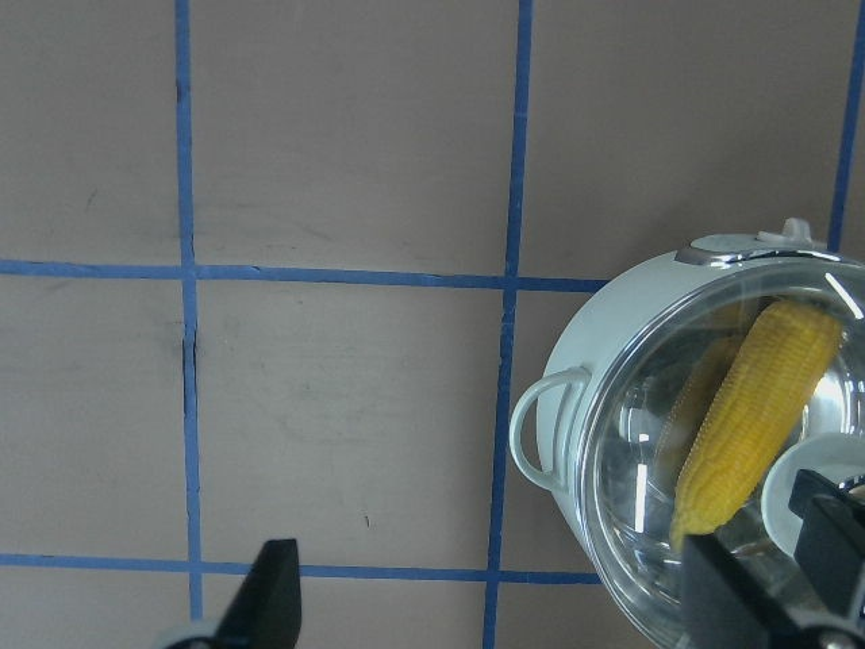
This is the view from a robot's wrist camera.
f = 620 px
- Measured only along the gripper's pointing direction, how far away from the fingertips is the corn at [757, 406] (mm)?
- Approx. 230mm
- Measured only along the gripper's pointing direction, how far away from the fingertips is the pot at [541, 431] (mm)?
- Approx. 251mm
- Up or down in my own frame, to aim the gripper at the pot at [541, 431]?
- Down
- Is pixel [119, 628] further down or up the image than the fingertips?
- Down
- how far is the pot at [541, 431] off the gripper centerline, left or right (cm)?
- 5.7cm right
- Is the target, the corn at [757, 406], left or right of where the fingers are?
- Right
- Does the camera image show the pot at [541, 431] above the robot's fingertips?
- Yes
